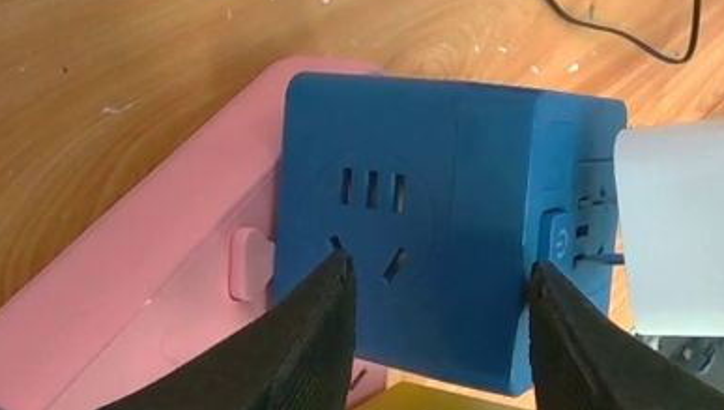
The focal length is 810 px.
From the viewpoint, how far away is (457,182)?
0.151 m

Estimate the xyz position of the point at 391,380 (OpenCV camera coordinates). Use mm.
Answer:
(9, 49, 231)

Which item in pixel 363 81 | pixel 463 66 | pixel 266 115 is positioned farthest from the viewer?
pixel 463 66

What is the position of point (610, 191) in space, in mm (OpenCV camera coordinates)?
(54, -3, 172)

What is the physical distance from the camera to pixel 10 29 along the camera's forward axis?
175 millimetres

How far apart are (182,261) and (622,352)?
0.307 feet

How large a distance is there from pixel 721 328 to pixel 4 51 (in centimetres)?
15.5

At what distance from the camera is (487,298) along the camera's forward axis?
14.9 cm

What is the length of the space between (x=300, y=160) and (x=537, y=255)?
0.176ft

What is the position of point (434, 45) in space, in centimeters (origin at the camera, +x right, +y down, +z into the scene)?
(2.4, -5.2, 26.1)

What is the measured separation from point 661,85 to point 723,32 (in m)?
0.071

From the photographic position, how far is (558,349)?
0.103 metres

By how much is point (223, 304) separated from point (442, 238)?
49mm

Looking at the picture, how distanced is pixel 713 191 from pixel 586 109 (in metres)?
0.031

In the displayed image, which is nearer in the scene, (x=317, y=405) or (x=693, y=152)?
(x=317, y=405)

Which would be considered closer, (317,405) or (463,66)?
(317,405)

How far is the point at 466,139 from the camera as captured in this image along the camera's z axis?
15.0 centimetres

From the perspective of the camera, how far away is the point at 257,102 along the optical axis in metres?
0.191

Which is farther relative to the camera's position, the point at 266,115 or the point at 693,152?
the point at 266,115

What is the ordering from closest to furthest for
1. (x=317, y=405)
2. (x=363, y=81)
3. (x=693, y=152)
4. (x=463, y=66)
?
(x=317, y=405), (x=693, y=152), (x=363, y=81), (x=463, y=66)

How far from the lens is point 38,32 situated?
0.588 ft

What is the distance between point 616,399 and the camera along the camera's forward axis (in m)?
0.080

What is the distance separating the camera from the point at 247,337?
10.5 cm
